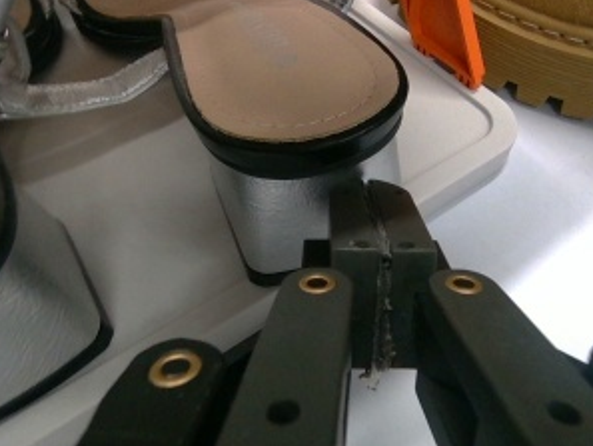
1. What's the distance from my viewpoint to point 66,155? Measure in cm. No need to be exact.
17 cm
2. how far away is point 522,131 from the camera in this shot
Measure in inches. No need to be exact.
7 in
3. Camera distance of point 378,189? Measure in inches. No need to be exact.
4 in
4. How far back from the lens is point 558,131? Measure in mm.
169 mm
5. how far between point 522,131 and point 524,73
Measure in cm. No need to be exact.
2 cm
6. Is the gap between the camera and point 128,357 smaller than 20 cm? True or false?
true
